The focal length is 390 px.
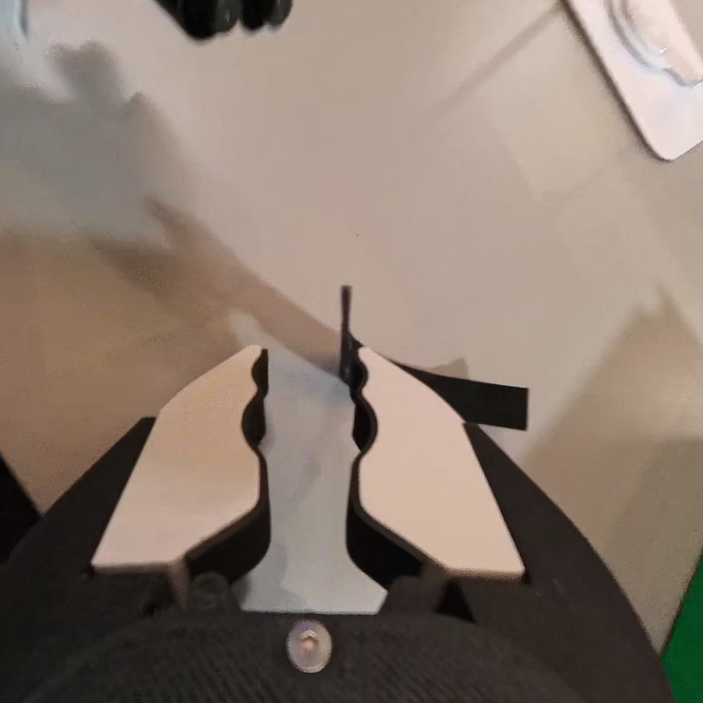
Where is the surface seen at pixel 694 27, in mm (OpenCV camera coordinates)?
(343, -325, 459)

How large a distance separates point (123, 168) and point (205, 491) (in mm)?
145

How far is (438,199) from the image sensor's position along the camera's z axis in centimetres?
23.4

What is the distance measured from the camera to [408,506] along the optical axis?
0.243 ft

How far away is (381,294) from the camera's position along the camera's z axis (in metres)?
0.20

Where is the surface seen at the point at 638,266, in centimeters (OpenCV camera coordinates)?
(20.5, -6.0, 31.3)

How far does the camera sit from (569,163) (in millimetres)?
303

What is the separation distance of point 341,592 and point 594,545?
156 millimetres

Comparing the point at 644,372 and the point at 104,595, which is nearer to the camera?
the point at 104,595

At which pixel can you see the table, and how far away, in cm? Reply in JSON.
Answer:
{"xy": [400, 159], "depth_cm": 22.8}

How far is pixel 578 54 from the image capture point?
0.34 metres

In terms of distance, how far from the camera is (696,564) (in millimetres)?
266

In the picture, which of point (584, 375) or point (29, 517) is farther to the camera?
point (584, 375)

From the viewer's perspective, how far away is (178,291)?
0.15 meters

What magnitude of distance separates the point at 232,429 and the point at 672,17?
57.8cm

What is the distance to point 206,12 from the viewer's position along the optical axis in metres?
0.09

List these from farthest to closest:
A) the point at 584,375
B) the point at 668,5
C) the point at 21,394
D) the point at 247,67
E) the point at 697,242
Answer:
the point at 668,5 → the point at 697,242 → the point at 584,375 → the point at 247,67 → the point at 21,394

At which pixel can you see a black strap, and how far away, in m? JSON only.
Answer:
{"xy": [476, 399], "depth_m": 0.201}

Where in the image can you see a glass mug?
(633, 22)

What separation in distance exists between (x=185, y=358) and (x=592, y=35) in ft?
1.35
